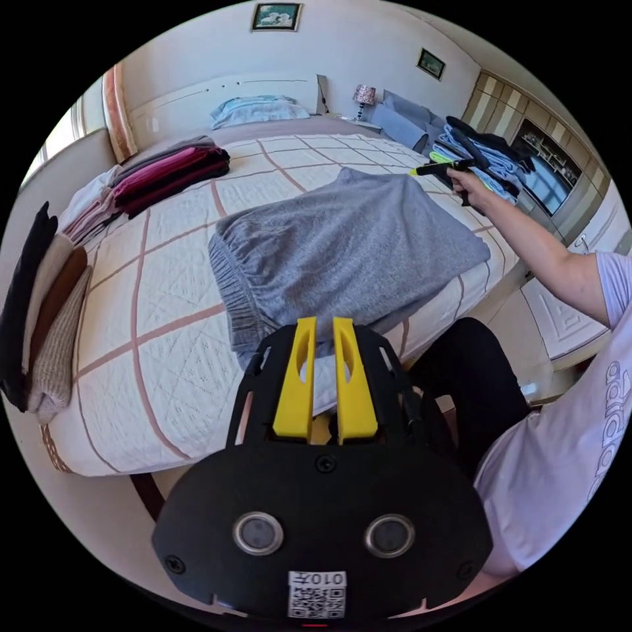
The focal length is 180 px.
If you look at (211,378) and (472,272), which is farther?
(472,272)

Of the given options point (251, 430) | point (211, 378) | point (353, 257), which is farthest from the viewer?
point (353, 257)

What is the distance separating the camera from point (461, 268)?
279mm

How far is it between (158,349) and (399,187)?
584 millimetres

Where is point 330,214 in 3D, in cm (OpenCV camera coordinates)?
(2.1, -17.8, 27.6)

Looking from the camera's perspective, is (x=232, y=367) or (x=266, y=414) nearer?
(x=266, y=414)

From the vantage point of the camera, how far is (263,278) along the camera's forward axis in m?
0.21

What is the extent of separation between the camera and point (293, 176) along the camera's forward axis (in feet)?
1.23

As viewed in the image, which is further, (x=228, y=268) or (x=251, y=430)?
(x=228, y=268)

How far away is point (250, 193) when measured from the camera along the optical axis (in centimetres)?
32.5

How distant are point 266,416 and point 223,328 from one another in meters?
0.17

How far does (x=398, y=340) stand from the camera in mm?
258

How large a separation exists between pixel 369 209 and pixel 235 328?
30.9 cm

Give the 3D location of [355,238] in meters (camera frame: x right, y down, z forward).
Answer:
(0.057, -0.127, 0.262)

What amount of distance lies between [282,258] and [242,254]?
51 millimetres

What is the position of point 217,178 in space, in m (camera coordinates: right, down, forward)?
(-0.264, -0.377, 0.353)

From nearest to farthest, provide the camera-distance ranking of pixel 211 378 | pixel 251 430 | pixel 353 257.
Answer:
pixel 251 430
pixel 211 378
pixel 353 257

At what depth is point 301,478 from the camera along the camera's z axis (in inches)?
1.66

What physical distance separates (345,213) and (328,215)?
0.103ft

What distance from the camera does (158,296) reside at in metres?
0.21

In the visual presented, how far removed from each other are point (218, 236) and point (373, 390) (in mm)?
248

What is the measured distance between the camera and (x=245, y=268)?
0.674ft

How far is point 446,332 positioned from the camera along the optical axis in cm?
35.7
